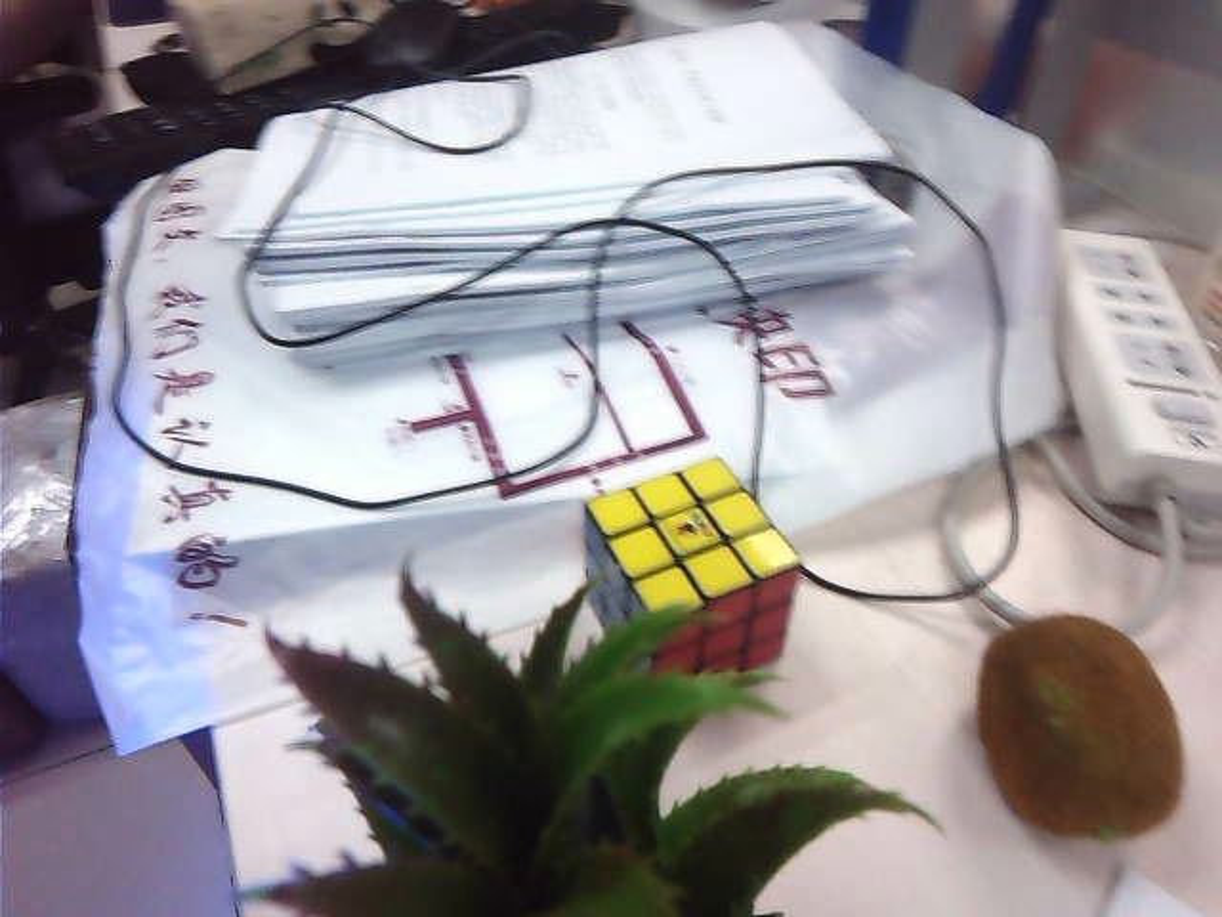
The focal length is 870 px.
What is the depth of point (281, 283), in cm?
38.7
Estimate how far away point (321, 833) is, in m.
0.283
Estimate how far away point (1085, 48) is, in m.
0.559
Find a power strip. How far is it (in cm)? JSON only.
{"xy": [1156, 365], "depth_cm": 39.1}
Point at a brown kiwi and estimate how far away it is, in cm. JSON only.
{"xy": [1079, 726], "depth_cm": 26.2}
